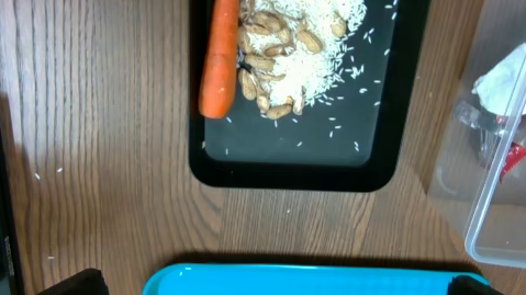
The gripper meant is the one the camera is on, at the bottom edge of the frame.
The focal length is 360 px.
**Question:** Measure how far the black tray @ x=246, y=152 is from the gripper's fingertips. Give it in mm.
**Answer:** approx. 260 millimetres

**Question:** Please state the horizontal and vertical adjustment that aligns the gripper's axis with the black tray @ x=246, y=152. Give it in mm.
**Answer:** left 31 millimetres / down 73 millimetres

